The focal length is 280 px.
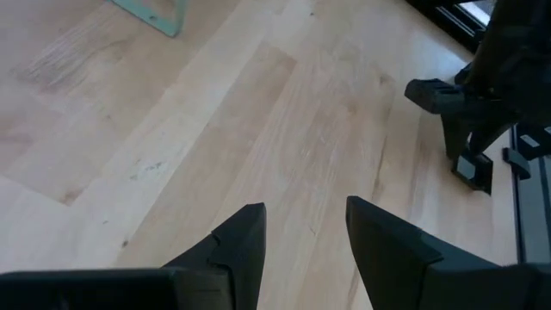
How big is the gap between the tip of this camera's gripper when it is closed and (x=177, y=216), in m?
0.143

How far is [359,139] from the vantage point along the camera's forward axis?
12.81 inches

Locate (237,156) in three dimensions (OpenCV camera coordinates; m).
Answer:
(-0.037, -0.001, 0.257)

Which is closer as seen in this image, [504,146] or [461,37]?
[504,146]

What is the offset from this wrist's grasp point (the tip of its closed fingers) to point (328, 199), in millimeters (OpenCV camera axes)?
(40, 22, 169)

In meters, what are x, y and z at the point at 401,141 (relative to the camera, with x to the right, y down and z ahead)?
(0.157, -0.021, 0.353)

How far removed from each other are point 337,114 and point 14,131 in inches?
11.41

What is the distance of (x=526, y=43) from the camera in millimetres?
252

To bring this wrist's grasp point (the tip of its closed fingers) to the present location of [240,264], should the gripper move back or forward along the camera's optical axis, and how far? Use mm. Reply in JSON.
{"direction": "back", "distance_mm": 44}

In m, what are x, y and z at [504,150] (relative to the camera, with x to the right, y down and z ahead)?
(0.361, -0.012, 0.438)

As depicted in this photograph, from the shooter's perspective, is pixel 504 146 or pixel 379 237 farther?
pixel 504 146

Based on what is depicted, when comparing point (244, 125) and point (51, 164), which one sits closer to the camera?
point (51, 164)

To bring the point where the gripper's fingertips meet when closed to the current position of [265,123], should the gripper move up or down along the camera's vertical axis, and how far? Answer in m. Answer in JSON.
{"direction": "up", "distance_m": 0.054}

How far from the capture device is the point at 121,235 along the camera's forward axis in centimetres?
19.9

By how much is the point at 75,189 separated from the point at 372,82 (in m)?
0.346

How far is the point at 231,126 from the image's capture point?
0.874ft

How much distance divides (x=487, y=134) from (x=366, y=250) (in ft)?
1.103

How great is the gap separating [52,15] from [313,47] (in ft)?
0.874

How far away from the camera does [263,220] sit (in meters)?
0.095

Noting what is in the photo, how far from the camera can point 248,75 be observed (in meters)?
0.297

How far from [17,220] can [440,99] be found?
353 mm

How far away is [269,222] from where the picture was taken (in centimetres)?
24.6

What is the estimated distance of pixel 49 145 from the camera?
0.663ft

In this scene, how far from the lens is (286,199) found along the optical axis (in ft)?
0.855

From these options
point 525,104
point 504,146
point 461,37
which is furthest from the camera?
point 461,37

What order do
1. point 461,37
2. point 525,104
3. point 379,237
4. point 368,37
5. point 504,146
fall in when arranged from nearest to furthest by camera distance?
1. point 379,237
2. point 525,104
3. point 368,37
4. point 504,146
5. point 461,37

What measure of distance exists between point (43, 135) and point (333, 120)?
0.265 meters
